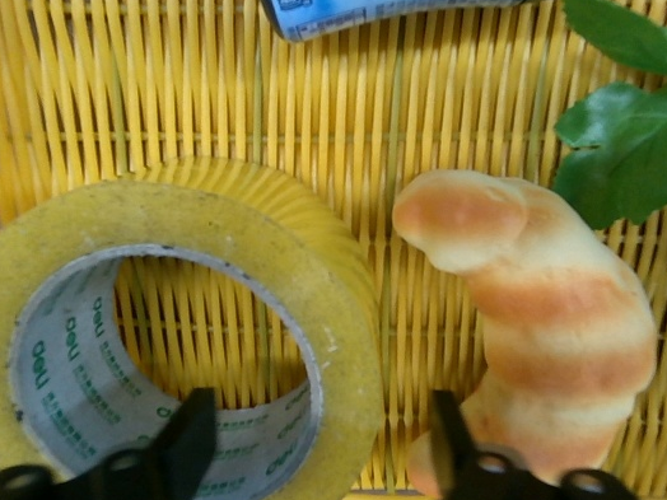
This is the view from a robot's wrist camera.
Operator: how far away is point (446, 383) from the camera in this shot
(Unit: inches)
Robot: around 6.9 in
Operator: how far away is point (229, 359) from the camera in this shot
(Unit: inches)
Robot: around 7.0 in
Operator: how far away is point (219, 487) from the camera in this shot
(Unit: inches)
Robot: around 6.0 in
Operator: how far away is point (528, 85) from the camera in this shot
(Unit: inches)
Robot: around 5.6 in
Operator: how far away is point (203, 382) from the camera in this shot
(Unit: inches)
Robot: around 7.2 in
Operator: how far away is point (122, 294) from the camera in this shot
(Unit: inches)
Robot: around 6.9 in
